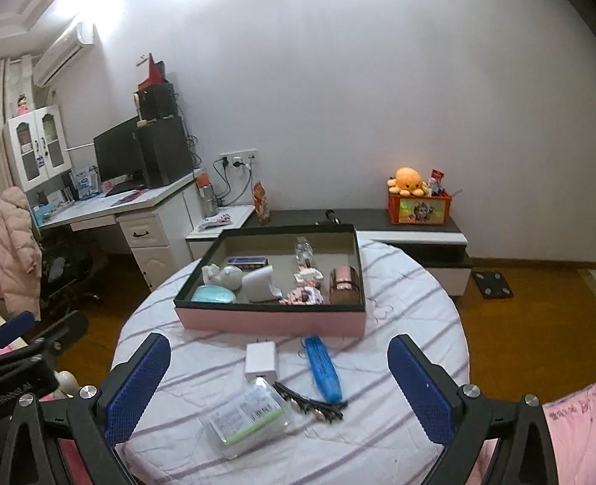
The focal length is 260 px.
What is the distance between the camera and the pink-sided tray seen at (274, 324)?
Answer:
0.343 m
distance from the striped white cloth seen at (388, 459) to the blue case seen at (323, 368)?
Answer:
0.136 m
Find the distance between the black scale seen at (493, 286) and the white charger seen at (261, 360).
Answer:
1.634 m
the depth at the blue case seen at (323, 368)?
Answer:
0.281 m
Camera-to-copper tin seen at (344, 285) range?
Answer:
0.365 m
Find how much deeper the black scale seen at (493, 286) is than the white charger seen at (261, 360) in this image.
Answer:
0.994 m
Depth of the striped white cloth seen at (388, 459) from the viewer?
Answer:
0.178 m
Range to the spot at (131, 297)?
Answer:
1.610 m
